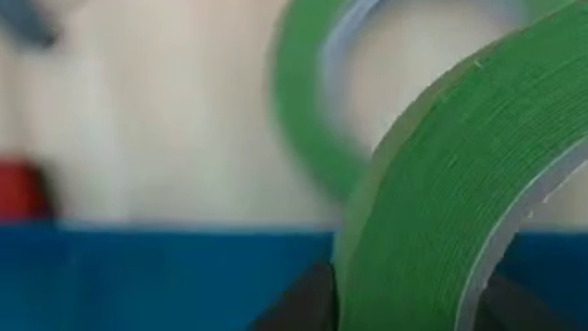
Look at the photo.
Q1. Range to the surface at <314, 136>? Roughly is fine.
A1. ~23 cm

Q2. The surface at <158, 251> is how far from the camera? Roughly is fine.
A2. ~26 cm

Q3. What depth does the camera see the surface at <169, 35> at? Roughly is fine.
A3. ~28 cm

Q4. 20 cm — is the surface at <418, 21> closer than that to the camera? (Y/N)
A4. N

Q5. Tell me how far it is between the surface at <418, 21> and the surface at <169, 35>. Roughly is fine.
A5. ~11 cm

Q6. I need to know which of the surface at <306, 302> and the surface at <110, 33> is farther from the camera.
A6. the surface at <110, 33>

Q7. What depth does the camera see the surface at <200, 0> at? Roughly is fine.
A7. ~27 cm

